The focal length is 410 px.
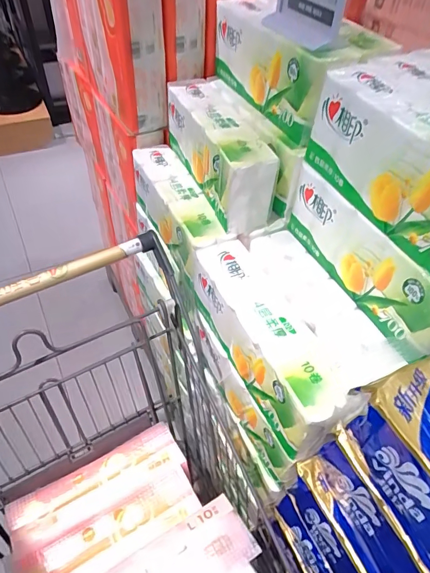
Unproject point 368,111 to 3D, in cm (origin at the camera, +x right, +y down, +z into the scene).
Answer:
(19.4, -22.2, 51.3)

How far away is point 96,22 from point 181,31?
0.335 meters

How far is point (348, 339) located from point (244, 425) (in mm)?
285

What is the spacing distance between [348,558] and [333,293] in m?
0.364

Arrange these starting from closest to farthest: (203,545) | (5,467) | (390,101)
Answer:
(390,101)
(203,545)
(5,467)

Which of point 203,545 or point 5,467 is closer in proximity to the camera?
point 203,545

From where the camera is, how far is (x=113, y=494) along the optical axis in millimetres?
659

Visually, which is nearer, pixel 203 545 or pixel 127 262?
pixel 203 545

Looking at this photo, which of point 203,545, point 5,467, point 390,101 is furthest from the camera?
point 5,467

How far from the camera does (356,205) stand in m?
0.584

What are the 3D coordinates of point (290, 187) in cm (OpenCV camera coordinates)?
(13.7, -17.8, 73.0)

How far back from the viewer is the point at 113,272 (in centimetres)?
178.1

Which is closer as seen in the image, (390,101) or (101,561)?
(390,101)

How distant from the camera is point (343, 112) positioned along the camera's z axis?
1.815 ft

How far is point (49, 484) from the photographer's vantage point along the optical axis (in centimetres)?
67.3

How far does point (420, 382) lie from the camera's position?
1.379 feet

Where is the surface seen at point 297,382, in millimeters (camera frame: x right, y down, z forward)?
(112, 130, 549)

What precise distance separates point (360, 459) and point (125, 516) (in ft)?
1.263

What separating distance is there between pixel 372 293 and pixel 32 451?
1.949 feet

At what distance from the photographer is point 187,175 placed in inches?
34.34

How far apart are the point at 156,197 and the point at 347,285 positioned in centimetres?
43.9

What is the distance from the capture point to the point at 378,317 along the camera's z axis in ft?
1.986

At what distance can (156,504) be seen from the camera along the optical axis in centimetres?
64.7
